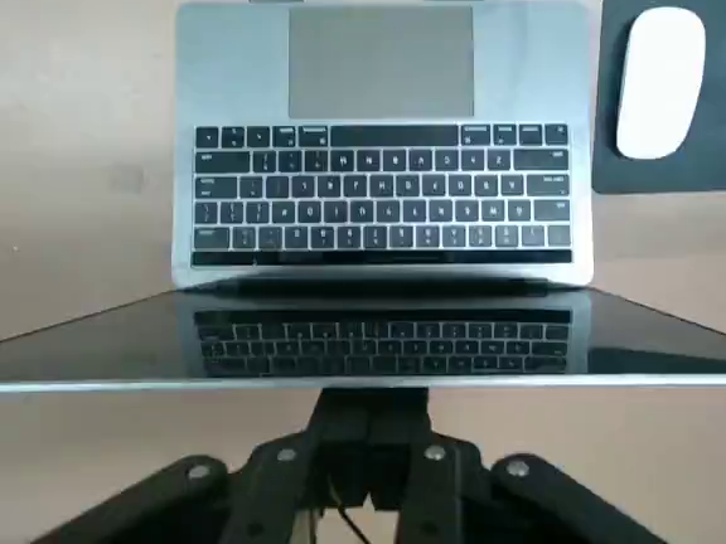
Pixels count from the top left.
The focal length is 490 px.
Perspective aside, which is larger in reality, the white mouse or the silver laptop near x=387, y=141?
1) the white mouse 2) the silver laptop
2) the silver laptop
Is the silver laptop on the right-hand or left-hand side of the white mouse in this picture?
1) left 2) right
1) left
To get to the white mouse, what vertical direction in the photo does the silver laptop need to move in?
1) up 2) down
1) up
